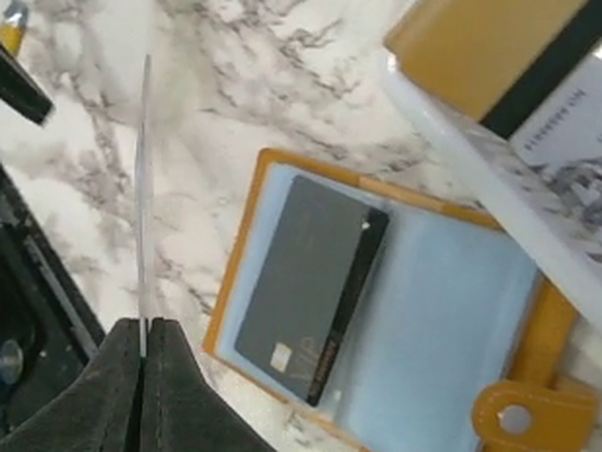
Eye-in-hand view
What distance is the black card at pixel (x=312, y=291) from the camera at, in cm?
32.4 cm.
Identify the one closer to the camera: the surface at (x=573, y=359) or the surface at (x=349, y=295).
The surface at (x=573, y=359).
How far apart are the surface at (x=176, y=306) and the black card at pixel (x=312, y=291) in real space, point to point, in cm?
10.3 cm.
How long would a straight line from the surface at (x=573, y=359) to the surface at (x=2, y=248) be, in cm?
39.2 cm.
